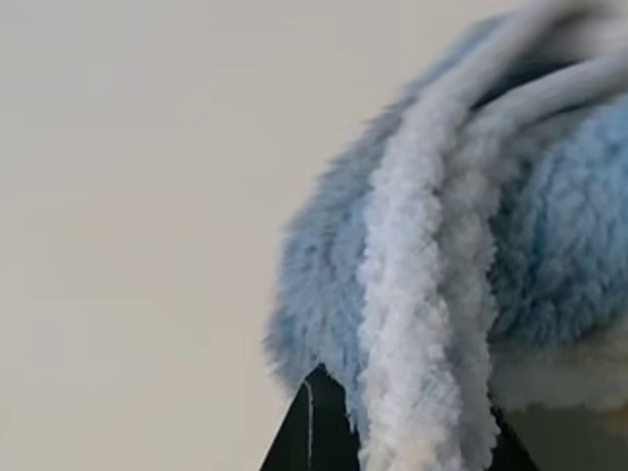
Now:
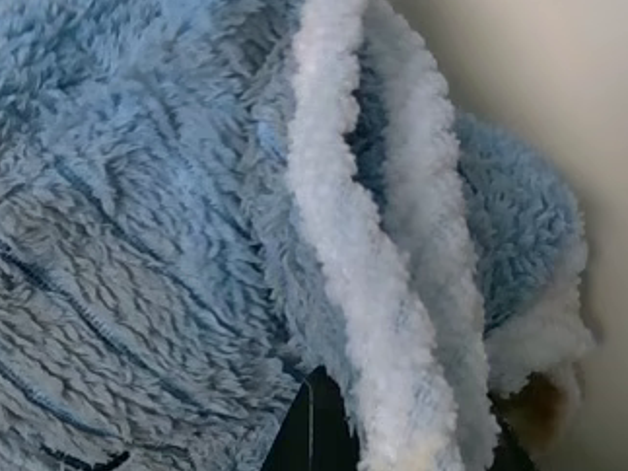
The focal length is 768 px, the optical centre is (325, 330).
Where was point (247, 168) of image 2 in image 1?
out of view
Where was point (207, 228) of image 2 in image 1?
out of view
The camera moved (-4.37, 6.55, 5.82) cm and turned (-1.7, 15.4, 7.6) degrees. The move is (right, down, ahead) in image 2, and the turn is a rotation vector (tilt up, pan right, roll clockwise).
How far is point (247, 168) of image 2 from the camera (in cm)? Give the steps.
In image 1: out of view, so can't triangulate
Depth by eye ≈ 12.6 cm
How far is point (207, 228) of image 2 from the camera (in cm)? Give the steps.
In image 1: out of view, so can't triangulate
Depth by eye ≈ 12.7 cm
